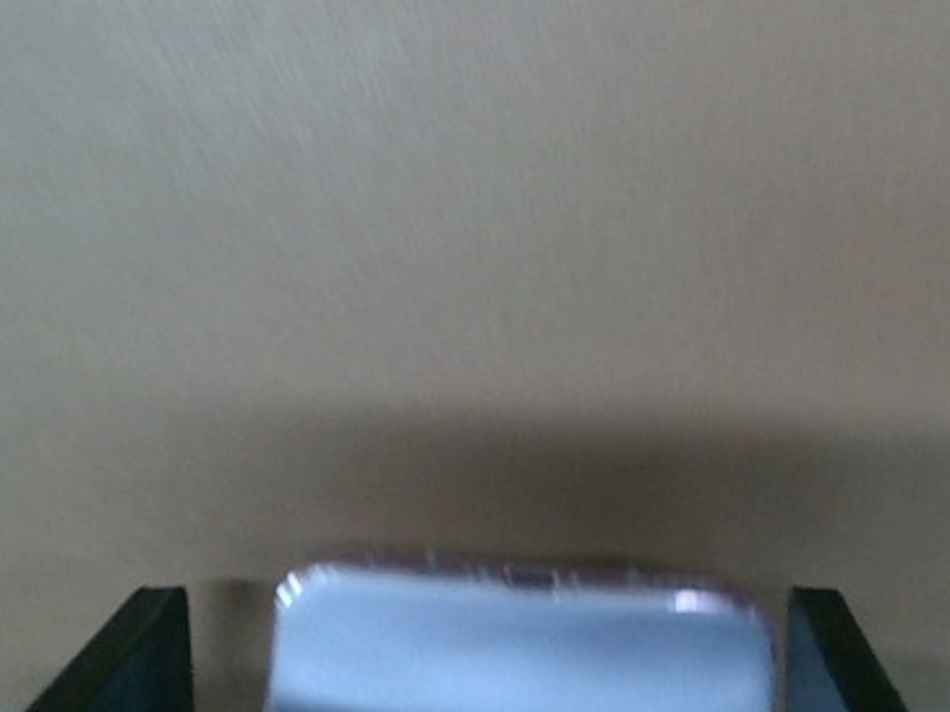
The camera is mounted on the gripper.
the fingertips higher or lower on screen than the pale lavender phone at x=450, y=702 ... higher
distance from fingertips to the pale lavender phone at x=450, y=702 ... 3.0 cm
